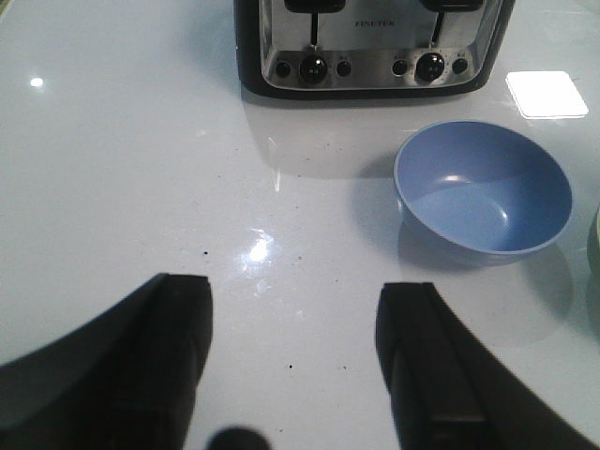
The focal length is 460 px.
Operator: Find the depth of the point at column 417, row 256. (Unit: m) Answer in JSON.
Robot: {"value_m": 0.380}
Operator: Is the camera closer to the point at column 209, row 67 than to the point at column 588, row 408? Answer in JSON.
Robot: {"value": false}
Operator: From this vantage point, how far off is the point at column 429, row 392? (Unit: m) Answer in JSON.
Robot: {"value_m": 0.077}
Operator: Depth estimate for the point at column 213, row 408, please. (Unit: m) Answer in JSON.
Robot: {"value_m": 0.309}
Operator: Need depth of the point at column 278, row 274 from the camera. (Unit: m) Answer in JSON.
Robot: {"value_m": 0.369}
